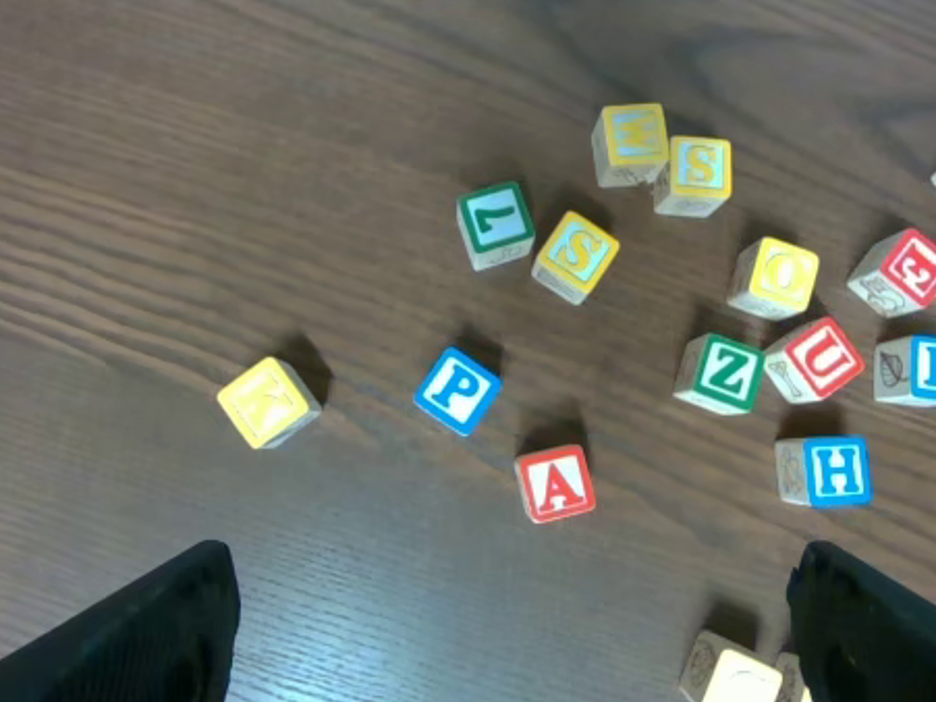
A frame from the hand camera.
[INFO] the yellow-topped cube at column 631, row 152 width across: 0.04 meters.
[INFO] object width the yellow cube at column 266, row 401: 0.03 meters.
